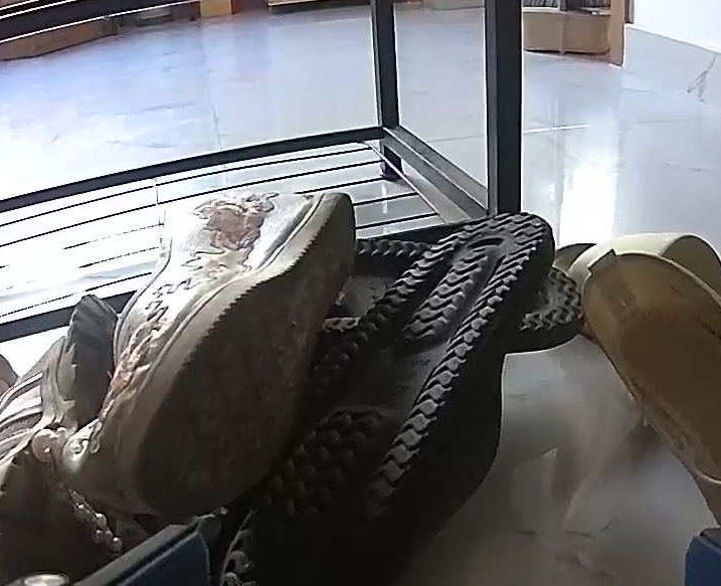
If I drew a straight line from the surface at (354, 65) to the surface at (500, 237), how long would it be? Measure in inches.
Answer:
about 49.2 in
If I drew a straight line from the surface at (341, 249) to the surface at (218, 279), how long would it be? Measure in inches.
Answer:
about 3.9 in
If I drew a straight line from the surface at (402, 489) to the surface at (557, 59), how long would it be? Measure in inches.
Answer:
about 54.3 in
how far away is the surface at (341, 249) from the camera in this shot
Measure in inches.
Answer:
about 16.3 in
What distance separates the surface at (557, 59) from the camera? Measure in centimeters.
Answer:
about 148.6 cm
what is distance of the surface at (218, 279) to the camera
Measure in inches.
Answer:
about 13.1 in
